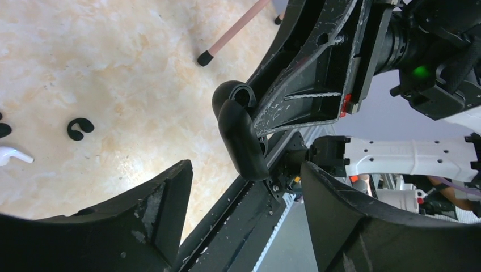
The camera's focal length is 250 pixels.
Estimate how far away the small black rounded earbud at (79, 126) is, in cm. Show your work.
Real size ≈ 2.7 cm
Opposite edges: (69, 135), (89, 120)
Size in the image = √((89 − 69)² + (135 − 120)²) = 25 px
Distance from the camera = focal length × real size / size in the image = 250 × 2.7 / 25 = 27.0 cm
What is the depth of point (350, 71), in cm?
18.2
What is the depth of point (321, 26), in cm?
16.4
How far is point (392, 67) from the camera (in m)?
0.224
